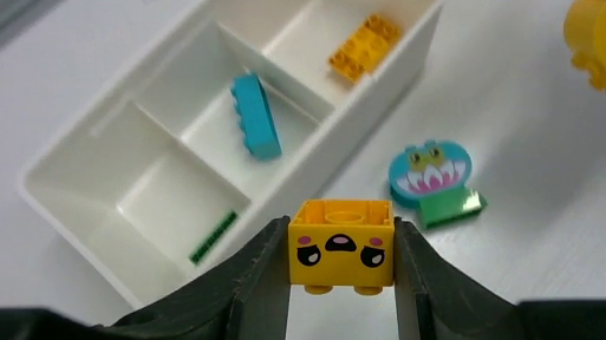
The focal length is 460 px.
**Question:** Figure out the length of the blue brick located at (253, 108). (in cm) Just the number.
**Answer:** 7.0

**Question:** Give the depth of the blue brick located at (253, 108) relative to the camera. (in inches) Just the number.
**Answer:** 14.3

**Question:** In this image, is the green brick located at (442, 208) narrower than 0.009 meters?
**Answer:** no

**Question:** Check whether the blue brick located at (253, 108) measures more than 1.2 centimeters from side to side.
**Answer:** yes

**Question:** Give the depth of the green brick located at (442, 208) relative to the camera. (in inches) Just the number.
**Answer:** 13.3

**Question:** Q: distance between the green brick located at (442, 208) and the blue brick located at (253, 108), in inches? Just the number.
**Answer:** 6.5

